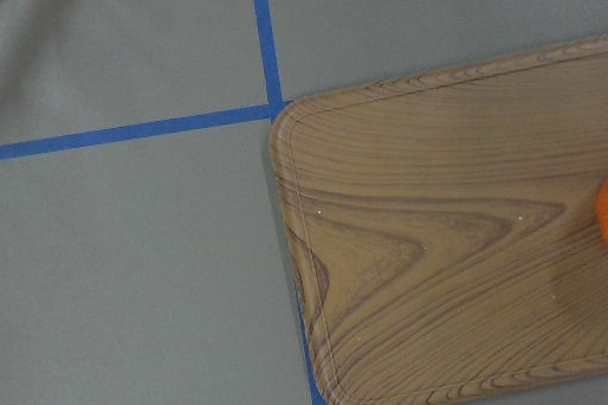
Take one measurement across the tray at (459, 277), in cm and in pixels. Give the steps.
True size: about 21.3 cm
Opposite edges: (466, 67), (530, 385)
Apparent size = sqrt((530 - 466)^2 + (385 - 67)^2) = 324 px
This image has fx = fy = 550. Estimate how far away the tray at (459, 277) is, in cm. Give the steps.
Depth = focal length * true size / apparent size = 550 * 21.3 / 324 = 36.2 cm
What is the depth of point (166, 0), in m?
0.388
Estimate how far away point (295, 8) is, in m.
0.385
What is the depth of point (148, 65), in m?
0.386
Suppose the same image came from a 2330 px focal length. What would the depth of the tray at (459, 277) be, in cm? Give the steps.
Depth = focal length * true size / apparent size = 2330 * 21.3 / 324 = 153.2 cm
